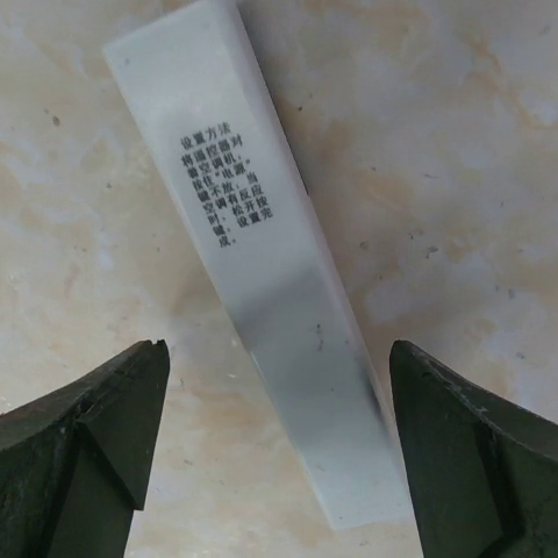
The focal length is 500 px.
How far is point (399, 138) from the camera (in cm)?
13.4
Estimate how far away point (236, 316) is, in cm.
13.1
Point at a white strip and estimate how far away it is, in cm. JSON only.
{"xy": [186, 70], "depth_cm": 11.0}
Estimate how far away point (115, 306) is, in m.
0.160
